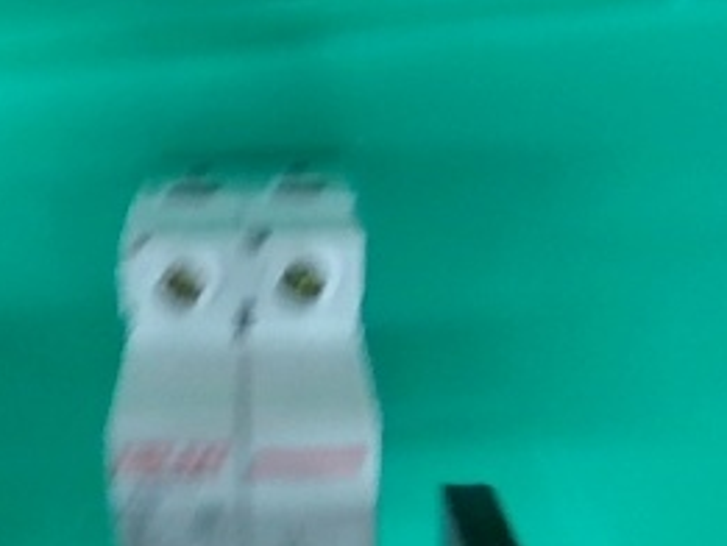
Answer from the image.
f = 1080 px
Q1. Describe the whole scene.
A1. A white two-pole circuit breaker with two round screw holes and faded red markings sits against a plain green background. A dark object, probably part of the gripper, pokes in at the bottom edge. The image is quite blurry.

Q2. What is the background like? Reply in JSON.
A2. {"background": "plain green surface"}

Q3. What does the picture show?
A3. It shows a blurry close view of a white two-pole circuit breaker against a green background.

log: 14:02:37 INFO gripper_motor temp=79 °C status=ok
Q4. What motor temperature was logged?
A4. 79 °C

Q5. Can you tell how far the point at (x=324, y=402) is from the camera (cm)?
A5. approx. 15.0 cm

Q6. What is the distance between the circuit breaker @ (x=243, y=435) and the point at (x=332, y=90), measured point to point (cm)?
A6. approx. 7.1 cm

